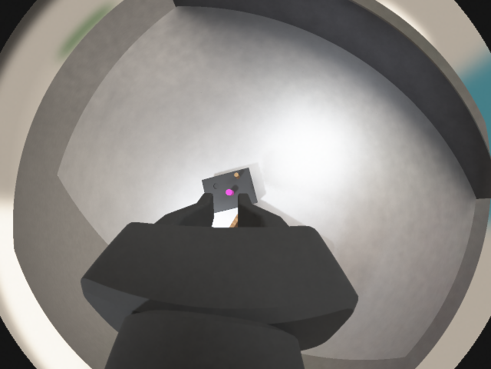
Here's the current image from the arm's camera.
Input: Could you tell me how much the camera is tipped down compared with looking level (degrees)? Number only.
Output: 84
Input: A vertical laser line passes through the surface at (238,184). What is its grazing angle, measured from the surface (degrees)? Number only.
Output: 90
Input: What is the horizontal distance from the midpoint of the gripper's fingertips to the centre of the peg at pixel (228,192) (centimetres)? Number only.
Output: 2.4
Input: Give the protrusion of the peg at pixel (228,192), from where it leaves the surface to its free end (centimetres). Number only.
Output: 3.0
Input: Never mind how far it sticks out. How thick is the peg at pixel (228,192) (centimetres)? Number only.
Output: 1.0
